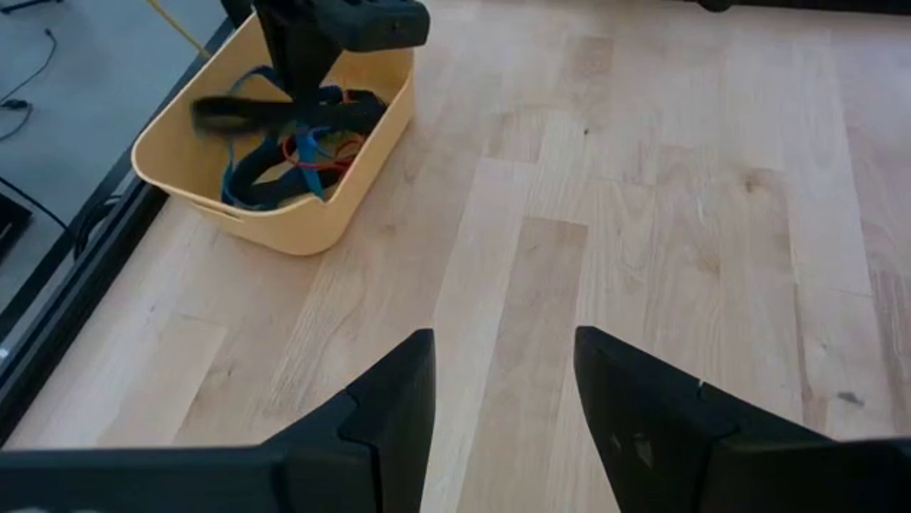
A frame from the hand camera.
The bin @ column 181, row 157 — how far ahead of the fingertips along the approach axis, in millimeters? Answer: The axial distance from the jaws to the bin @ column 181, row 157 is 236mm.
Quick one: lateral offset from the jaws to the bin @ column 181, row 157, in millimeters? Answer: The horizontal offset in the image from the tool tip to the bin @ column 181, row 157 is 210mm to the left.
